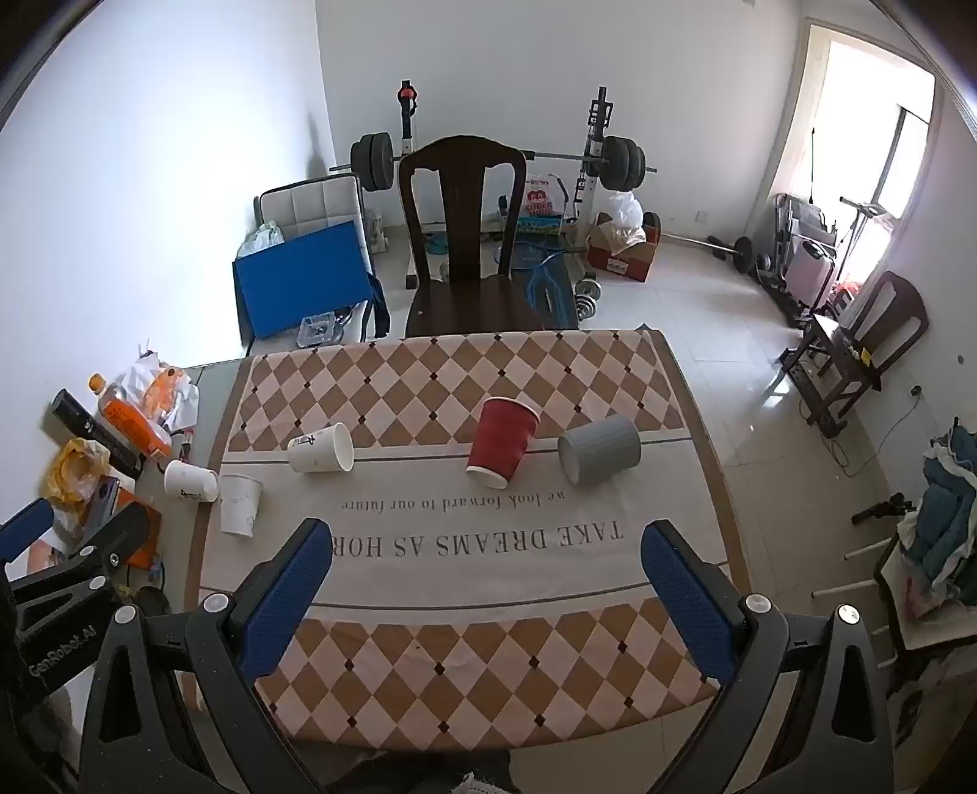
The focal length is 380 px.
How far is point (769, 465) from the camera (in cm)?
132.2
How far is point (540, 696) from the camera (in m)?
0.373
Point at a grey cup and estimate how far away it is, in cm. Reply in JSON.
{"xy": [599, 449], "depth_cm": 49.1}
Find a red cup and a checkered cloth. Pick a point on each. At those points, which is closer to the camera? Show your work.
Red cup: at (501, 442), depth: about 50.7 cm
Checkered cloth: at (463, 647), depth: about 41.2 cm
Compare the depths: 41.2 < 50.7
Closer: checkered cloth
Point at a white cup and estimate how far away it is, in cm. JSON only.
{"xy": [321, 449], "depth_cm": 50.2}
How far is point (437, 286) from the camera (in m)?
1.317
